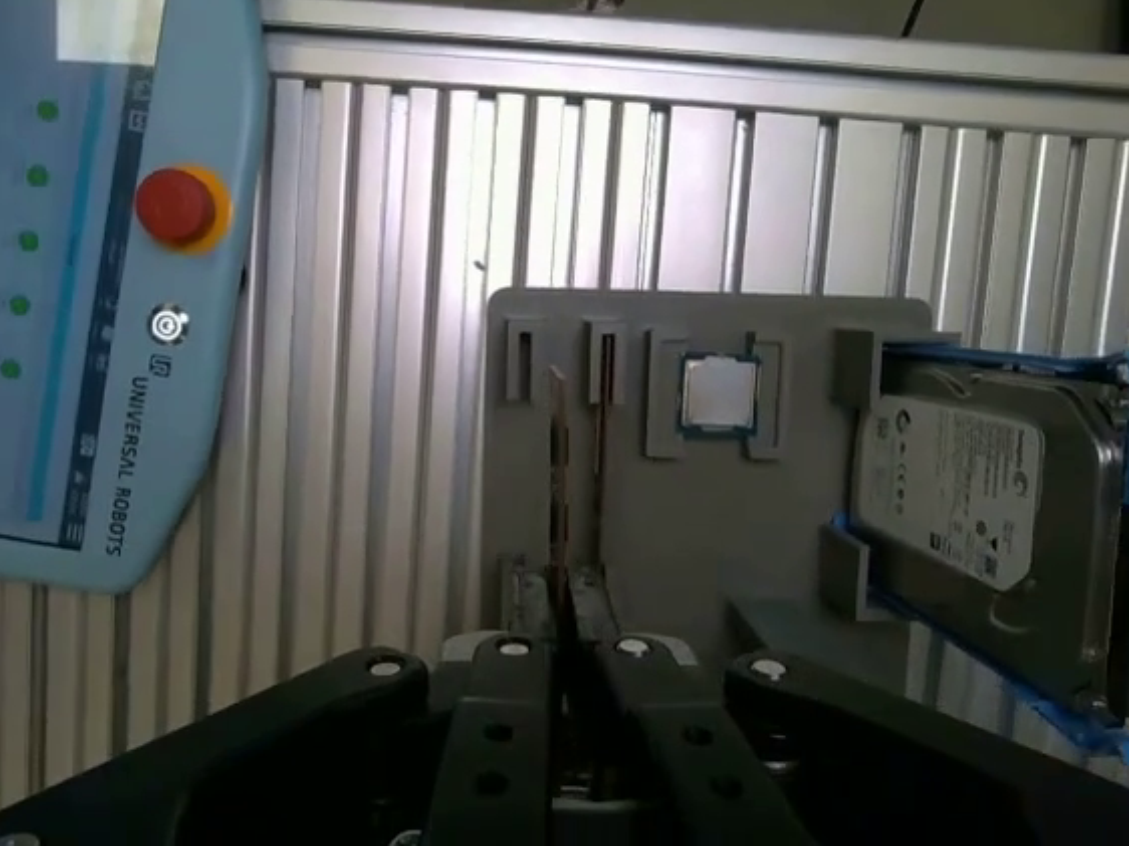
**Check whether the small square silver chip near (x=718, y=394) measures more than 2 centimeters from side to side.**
Yes

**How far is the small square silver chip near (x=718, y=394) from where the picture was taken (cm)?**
About 35.5 centimeters

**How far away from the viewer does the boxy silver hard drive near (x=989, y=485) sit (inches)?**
About 10.7 inches

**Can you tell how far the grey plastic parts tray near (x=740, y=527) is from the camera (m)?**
About 0.371 meters

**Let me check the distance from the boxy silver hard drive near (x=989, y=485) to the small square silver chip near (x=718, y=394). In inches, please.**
About 4.5 inches

